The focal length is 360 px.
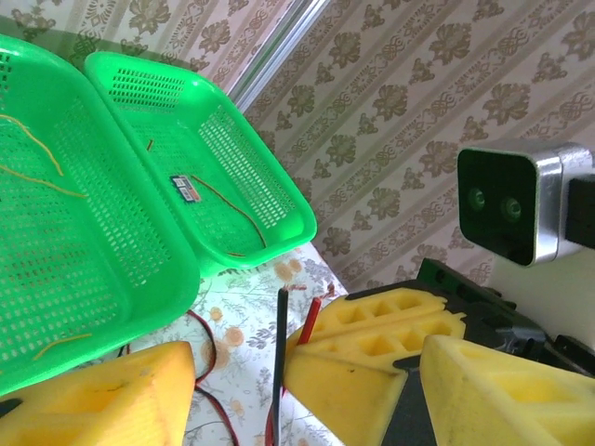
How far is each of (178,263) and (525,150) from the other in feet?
1.113

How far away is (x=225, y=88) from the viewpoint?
0.805 metres

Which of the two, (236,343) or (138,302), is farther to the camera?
(236,343)

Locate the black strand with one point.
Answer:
(280, 363)

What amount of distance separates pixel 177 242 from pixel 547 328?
1.115 feet

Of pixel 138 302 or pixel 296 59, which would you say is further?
pixel 296 59

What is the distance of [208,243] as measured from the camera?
420 mm

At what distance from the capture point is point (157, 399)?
7.3cm

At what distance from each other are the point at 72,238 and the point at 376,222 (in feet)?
1.734

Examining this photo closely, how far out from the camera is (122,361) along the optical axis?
0.079m

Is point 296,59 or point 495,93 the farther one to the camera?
point 296,59

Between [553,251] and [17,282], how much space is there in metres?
0.429

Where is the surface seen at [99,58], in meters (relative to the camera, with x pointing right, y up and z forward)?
(-0.274, 0.226, 0.490)

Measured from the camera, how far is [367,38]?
68.1cm

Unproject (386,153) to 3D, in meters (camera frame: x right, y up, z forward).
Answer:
(0.166, 0.136, 0.703)

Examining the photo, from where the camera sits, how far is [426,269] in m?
0.185

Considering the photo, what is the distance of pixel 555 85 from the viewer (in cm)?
55.3

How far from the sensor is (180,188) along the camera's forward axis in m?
0.580
